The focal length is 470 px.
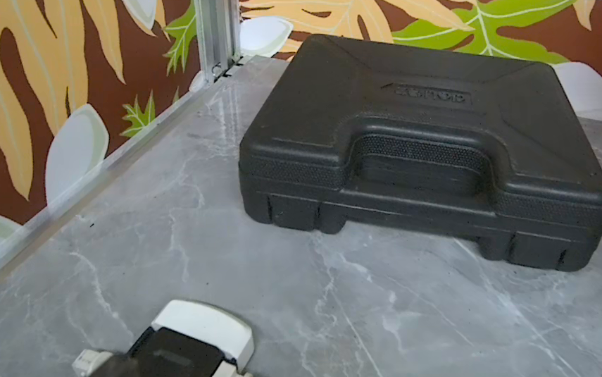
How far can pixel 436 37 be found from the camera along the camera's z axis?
49.3 cm

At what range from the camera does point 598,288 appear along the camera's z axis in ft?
0.95

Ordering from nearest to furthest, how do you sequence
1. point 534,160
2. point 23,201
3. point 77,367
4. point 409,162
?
point 77,367, point 534,160, point 409,162, point 23,201

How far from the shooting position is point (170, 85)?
1.754 ft

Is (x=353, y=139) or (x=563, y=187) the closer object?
(x=563, y=187)

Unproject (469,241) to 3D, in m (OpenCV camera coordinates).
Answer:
(0.118, 0.033, 0.321)

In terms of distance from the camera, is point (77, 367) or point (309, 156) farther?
point (309, 156)

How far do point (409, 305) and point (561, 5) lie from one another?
0.34 m

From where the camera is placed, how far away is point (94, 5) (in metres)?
0.41

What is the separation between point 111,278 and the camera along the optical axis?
0.31m

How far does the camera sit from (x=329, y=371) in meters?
0.26

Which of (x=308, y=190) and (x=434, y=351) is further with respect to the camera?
(x=308, y=190)

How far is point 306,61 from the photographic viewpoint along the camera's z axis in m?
0.38

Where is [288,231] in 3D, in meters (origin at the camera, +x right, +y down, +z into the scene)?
(-0.006, 0.025, 0.332)

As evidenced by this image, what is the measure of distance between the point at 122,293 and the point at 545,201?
0.25 metres

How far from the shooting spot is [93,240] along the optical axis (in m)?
0.33

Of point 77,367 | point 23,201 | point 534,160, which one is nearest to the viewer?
point 77,367

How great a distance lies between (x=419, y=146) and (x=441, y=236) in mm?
61

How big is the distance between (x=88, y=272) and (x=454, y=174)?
23.4 centimetres

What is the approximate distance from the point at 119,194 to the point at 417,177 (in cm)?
21.3

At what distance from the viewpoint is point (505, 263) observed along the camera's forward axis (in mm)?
305

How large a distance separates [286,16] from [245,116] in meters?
0.17

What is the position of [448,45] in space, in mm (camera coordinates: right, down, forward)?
(165, -149, 492)
